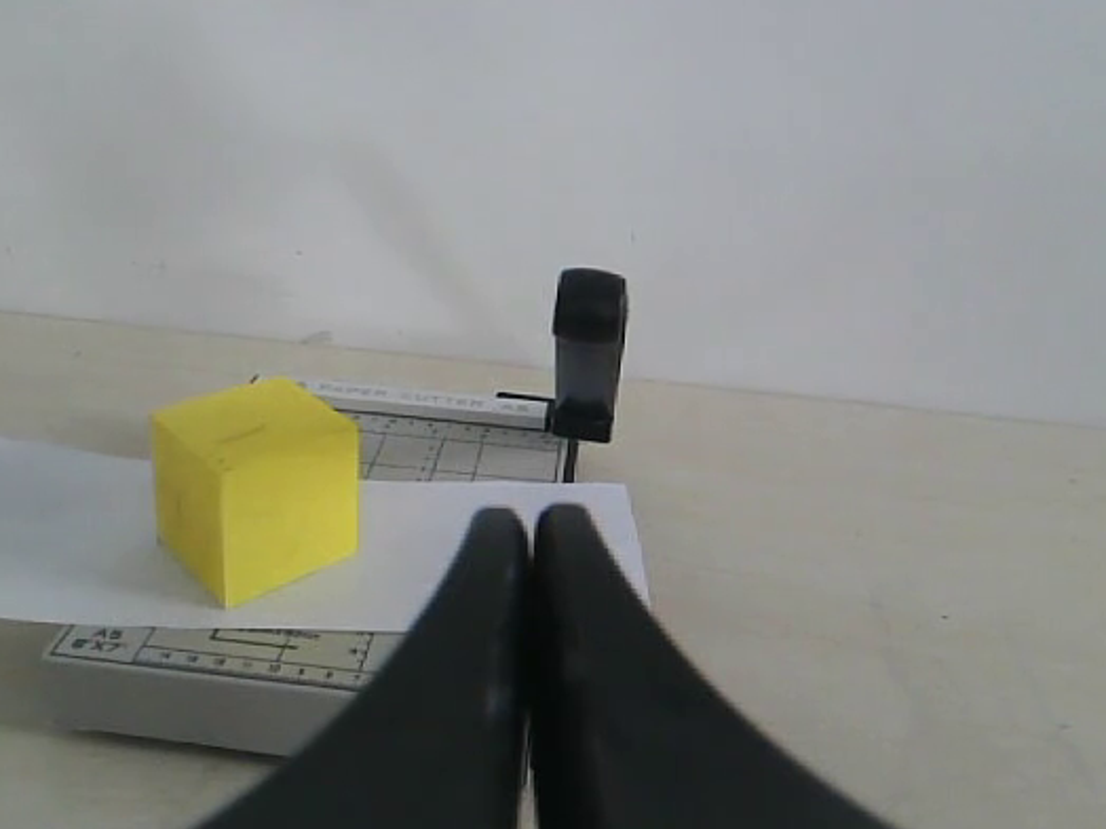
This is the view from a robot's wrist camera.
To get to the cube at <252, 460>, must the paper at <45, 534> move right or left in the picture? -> Right.
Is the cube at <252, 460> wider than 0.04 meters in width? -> Yes.
